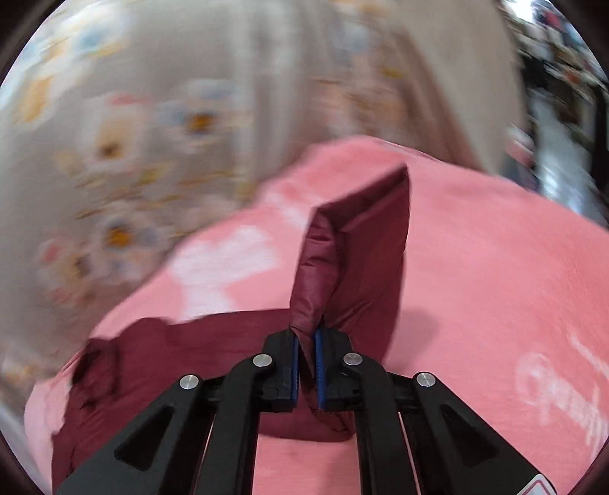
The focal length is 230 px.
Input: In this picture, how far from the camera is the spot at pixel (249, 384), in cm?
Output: 6.5 cm
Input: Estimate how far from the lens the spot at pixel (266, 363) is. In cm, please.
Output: 7.5 cm
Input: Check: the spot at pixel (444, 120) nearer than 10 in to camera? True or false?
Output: False
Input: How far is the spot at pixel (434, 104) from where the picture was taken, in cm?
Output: 49.1 cm
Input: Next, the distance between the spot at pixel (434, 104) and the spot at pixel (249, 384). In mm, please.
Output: 739 mm
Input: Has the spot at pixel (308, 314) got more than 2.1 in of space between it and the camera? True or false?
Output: True
